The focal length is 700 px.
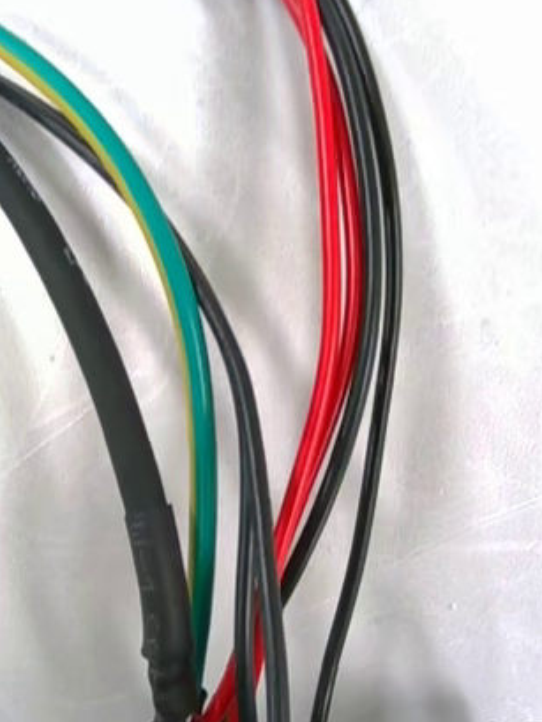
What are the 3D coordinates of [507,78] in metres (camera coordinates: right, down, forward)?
(0.033, -0.039, 0.103)

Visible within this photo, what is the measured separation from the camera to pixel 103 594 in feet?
0.332

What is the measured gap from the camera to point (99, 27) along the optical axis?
103mm

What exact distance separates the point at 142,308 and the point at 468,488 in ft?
0.179

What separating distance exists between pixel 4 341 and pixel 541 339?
0.078 meters

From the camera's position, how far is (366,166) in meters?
0.098

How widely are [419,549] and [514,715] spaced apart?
0.030 m

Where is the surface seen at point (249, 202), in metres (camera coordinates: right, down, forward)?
(-0.003, -0.023, 0.103)

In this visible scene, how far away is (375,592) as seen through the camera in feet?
0.335

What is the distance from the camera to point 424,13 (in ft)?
0.339

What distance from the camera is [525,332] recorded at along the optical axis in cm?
10.3

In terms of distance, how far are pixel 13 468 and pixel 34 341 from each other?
0.77 inches

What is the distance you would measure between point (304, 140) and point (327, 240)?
1.6 cm

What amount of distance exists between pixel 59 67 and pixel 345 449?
69 millimetres

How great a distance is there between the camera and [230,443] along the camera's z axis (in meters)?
0.103

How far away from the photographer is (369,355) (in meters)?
0.098

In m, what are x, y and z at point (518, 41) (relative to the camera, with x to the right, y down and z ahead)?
(0.034, -0.044, 0.103)

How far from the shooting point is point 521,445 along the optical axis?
102 millimetres
